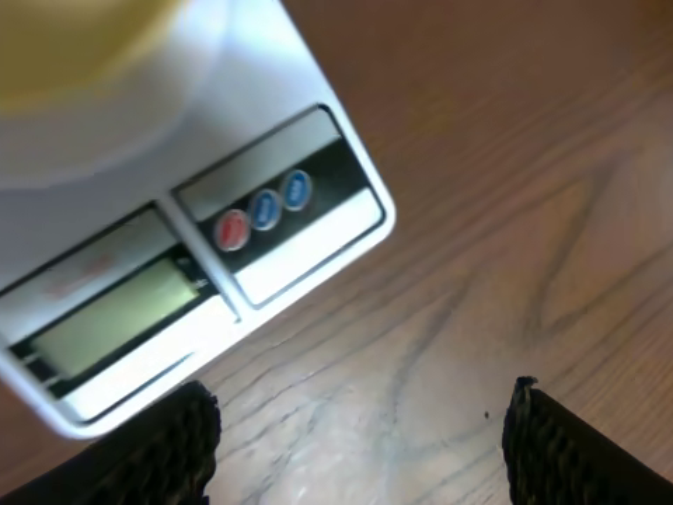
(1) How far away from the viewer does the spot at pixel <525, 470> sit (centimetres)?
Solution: 8.8
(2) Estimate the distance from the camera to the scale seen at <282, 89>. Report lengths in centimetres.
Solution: 17.5
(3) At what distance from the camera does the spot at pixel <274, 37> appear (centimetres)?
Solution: 17.3
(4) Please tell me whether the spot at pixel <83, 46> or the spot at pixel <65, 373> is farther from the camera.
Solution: spot at pixel <65, 373>
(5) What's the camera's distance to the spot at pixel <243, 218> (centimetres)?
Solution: 17.5
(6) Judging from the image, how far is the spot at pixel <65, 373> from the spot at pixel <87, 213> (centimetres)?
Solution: 5.6
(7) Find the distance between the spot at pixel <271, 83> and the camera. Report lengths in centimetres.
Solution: 17.3
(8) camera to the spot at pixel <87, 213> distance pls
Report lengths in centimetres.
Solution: 15.9
